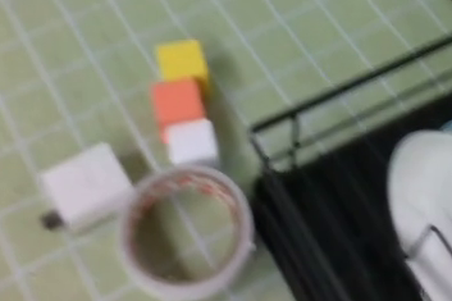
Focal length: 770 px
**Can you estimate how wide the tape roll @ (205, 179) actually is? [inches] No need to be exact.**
roughly 4 inches

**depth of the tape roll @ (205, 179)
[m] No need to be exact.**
roughly 0.56 metres

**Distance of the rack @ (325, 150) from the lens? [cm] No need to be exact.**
roughly 61 centimetres

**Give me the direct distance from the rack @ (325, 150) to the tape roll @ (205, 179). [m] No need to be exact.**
roughly 0.10 metres

